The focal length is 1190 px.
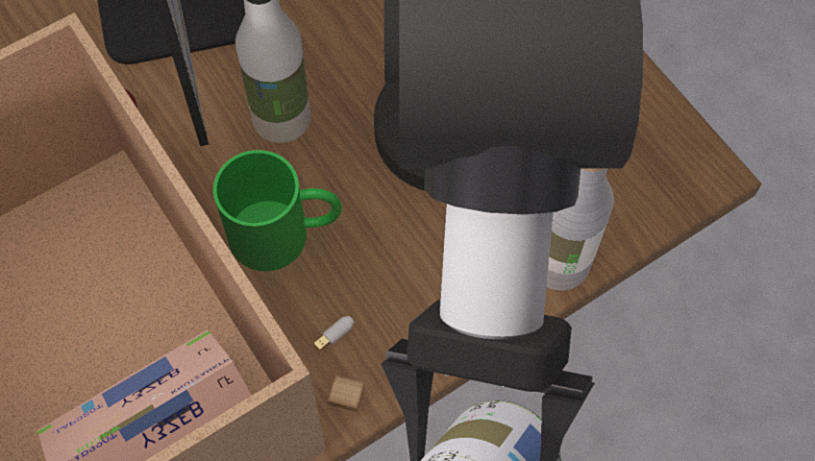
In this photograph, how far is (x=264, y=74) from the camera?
109.0 cm

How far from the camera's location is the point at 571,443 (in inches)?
73.37

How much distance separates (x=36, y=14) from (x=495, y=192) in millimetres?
821

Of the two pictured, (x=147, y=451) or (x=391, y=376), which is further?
(x=147, y=451)

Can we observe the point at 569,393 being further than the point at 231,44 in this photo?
No

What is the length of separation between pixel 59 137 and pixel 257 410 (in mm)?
395

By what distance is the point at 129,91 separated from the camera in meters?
1.196

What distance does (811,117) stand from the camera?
6.939ft

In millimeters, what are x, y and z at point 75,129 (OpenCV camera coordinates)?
(-312, -95, 1122)

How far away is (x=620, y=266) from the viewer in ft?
3.774

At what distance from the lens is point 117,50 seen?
1.239 metres

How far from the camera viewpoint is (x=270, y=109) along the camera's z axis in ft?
3.763

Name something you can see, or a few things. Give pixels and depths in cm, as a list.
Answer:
- plug (334, 332): 110.8 cm
- mug (263, 199): 116.8 cm

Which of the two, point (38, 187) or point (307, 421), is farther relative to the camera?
point (38, 187)

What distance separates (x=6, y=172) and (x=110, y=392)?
0.234 m

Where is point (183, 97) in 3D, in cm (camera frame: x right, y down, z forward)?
(-23.1, -13.7, 122.7)

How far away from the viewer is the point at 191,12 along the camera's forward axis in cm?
126.0

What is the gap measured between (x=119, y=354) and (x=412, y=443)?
48.6 centimetres
